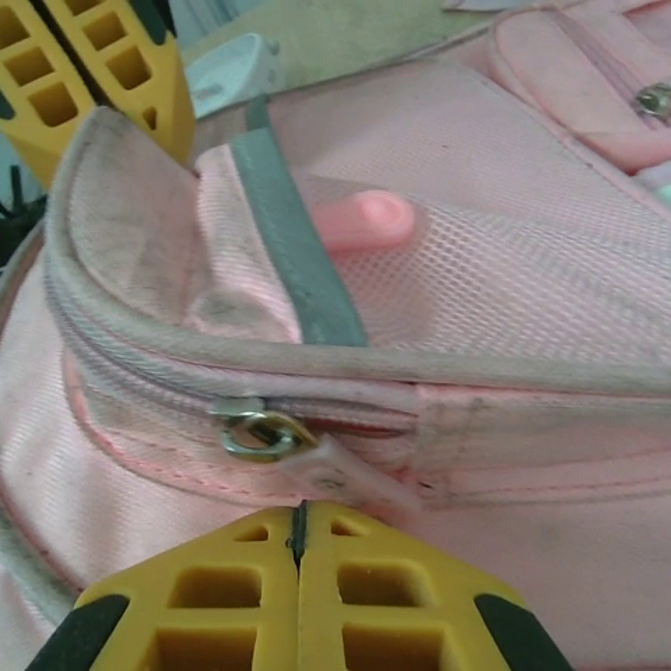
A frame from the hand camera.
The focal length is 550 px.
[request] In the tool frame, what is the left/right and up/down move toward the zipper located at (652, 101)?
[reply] Adjust 12.0 centimetres to the right and 5.9 centimetres up.
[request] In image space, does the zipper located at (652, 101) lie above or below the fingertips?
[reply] The zipper located at (652, 101) appears above the fingertips in the photo.
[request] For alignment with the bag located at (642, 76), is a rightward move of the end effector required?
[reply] yes
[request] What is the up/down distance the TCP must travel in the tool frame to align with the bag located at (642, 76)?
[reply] Offset is 6.6 centimetres up.
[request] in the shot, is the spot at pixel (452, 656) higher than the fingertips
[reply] No.
